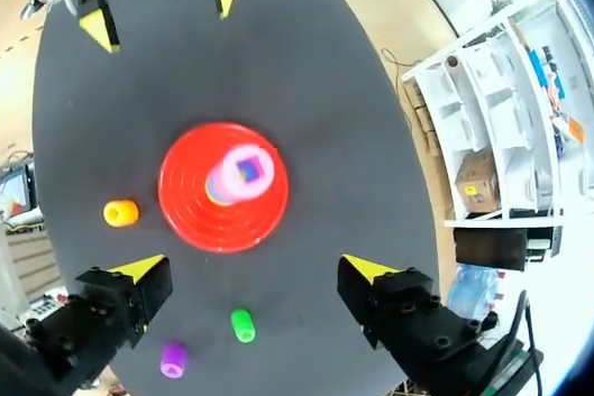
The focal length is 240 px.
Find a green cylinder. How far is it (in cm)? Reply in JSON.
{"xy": [240, 319], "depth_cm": 27.9}
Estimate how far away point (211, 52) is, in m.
0.337
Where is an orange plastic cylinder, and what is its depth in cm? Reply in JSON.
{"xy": [121, 212], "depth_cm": 23.6}
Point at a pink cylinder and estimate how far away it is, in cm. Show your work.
Location: (244, 175)
Edge pixels: (223, 160), (259, 195)
Size in the image = sqrt((259 - 223)**2 + (195 - 160)**2) = 50 px
Actual size ~ 3.4 cm
Distance = focal length * actual size / size in the image = 240 * 3.4 / 50 = 16.3 cm
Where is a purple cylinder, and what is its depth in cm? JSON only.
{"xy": [173, 360], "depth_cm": 23.1}
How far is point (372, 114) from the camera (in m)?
0.393
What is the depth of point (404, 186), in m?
0.395
